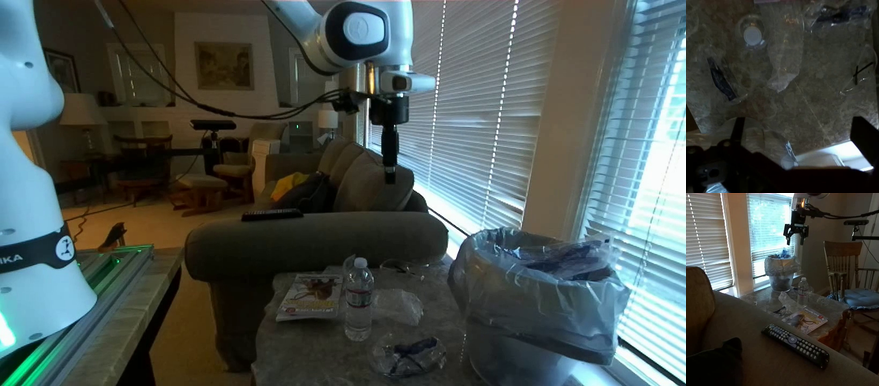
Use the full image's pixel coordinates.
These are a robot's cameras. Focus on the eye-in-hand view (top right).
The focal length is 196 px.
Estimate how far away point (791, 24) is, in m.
0.46
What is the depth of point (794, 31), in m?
0.46
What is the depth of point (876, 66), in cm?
53.3
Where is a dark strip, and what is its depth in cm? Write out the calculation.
Location: (721, 78)
Edge pixels: (707, 59), (732, 101)
Size in pixels = √((732 − 707)² + (101 − 59)²) = 49 px
Real size ≈ 11.8 cm
Distance from the camera = focal length × real size / size in pixels = 196 × 11.8 / 49 = 47.2 cm
